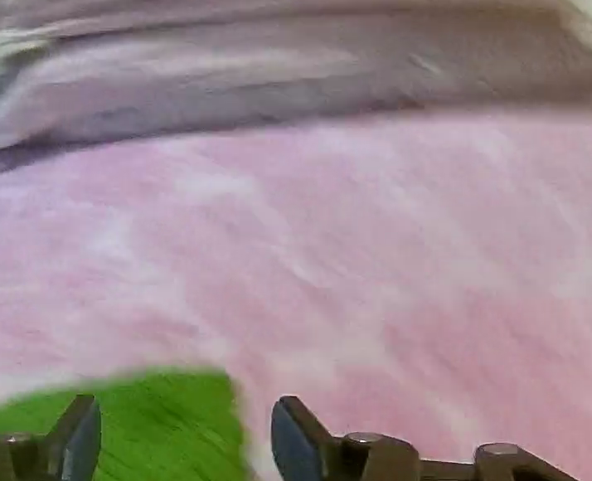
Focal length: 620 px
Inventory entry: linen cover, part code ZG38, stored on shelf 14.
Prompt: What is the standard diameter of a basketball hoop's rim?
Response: 18 inches (about 46 cm).

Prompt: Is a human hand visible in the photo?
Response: No, none is visible.

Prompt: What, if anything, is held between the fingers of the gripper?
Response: Nothing appears to be held between the gripper's fingers.

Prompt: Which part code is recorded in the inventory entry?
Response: The recorded part code is ZG38.

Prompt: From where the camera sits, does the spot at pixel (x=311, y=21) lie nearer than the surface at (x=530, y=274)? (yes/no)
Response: No

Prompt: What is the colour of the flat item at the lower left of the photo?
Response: Bright green.

